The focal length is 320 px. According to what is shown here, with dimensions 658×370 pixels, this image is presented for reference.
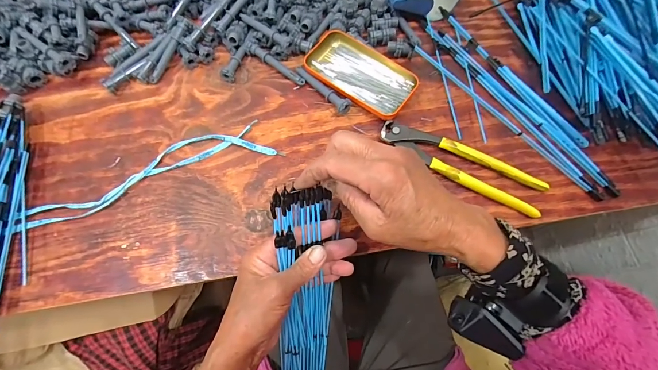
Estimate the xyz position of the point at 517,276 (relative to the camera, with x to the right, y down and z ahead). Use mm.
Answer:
(143, 69, 246)

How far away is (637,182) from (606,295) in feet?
0.76

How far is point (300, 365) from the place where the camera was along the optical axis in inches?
17.62

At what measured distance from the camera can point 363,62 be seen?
45.3 cm

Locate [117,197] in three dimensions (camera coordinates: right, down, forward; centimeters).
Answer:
(-25.3, 1.5, 38.8)

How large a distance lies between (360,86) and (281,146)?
0.14 metres

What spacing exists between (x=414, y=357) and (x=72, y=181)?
54.7cm

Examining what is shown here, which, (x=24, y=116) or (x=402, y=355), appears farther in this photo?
(x=402, y=355)

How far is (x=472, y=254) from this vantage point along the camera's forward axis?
9.83 inches

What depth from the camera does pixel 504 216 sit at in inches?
15.16

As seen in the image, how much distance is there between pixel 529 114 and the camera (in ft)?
1.39

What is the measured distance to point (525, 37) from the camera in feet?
1.54

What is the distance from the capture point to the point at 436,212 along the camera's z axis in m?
0.25

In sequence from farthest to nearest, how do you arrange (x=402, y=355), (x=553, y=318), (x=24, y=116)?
(x=402, y=355) → (x=24, y=116) → (x=553, y=318)

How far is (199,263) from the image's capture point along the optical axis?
1.203 feet

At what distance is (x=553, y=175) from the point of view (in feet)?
1.32

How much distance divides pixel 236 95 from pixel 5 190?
0.29m

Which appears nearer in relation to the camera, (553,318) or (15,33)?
(553,318)

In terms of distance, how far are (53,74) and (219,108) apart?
0.23m

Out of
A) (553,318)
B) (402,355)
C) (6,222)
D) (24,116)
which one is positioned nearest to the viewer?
(553,318)

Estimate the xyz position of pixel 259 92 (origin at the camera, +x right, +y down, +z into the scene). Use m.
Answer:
(-0.094, -0.126, 0.442)

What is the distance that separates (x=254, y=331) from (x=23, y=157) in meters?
0.36
